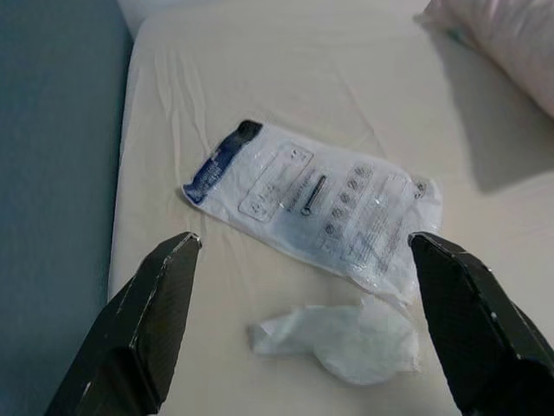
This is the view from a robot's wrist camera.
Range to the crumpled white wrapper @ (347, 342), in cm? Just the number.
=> 38.8
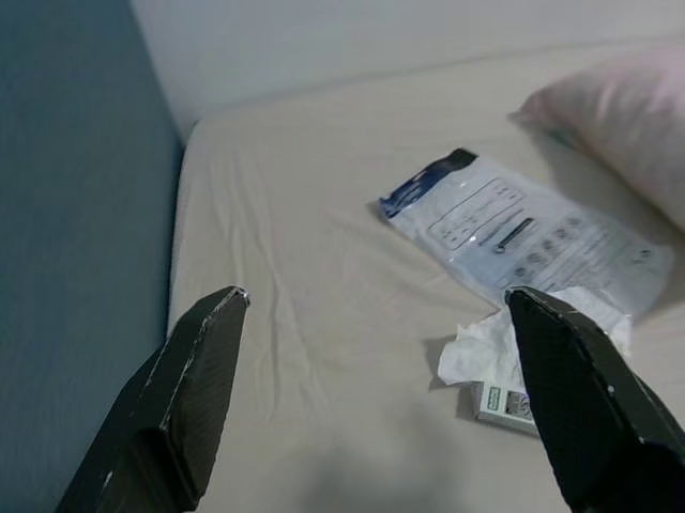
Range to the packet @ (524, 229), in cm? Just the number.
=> 55.9
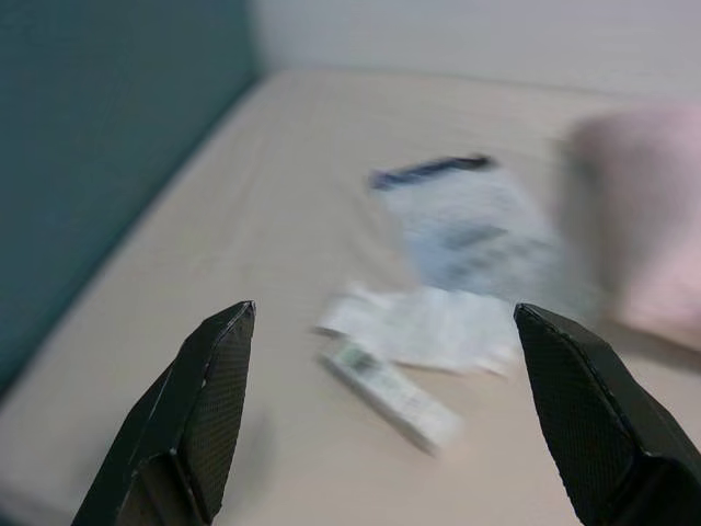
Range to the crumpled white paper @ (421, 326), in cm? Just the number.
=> 46.6
